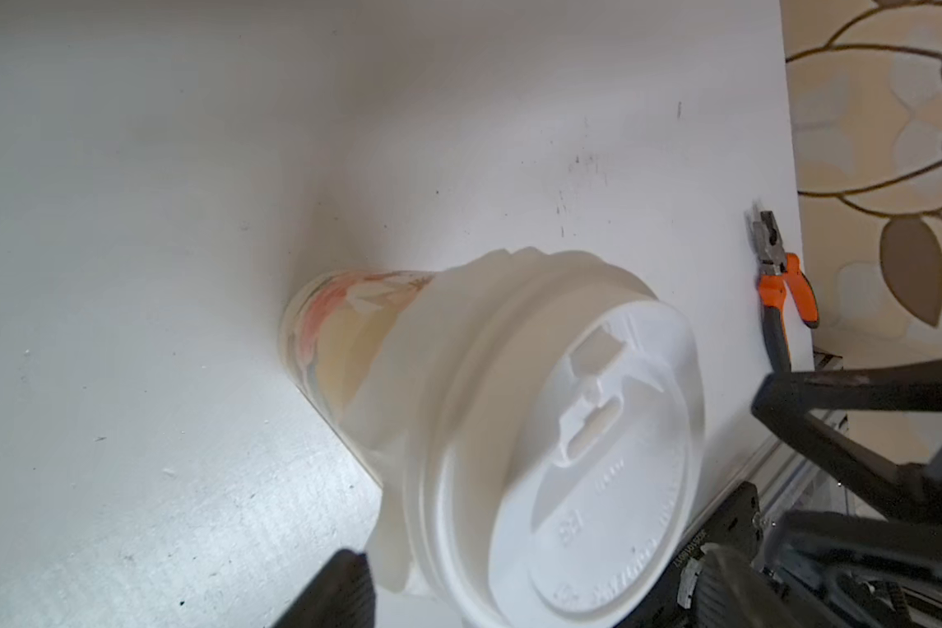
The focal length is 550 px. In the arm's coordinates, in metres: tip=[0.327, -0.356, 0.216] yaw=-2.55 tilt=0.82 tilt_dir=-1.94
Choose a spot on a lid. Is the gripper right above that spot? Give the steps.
Lid: at (565, 504)
Spot straight below the gripper: (477, 536)
Offset right in the picture ≈ 0.023 m
Offset up in the picture ≈ -0.001 m
Picture right, in the arm's axes = (cos(yaw), sin(yaw)) = (cos(-2.55), sin(-2.55)) = (-0.830, -0.558)
Picture up, in the arm's axes = (-sin(yaw), cos(yaw)) = (0.558, -0.830)
Move = offset right * picture right + offset up * picture up = 0.023 * (-0.830, -0.558) + (-0.001) * (0.558, -0.830) = (-0.020, -0.012) m
Target = tip + move = (0.327, -0.356) + (-0.020, -0.012) = (0.307, -0.368) m
Distance to move = sqrt((-0.020)^2 + (-0.012)^2) = 0.023 m
Lined up (within 0.02 m)? 0.023 >= 0.02, so no
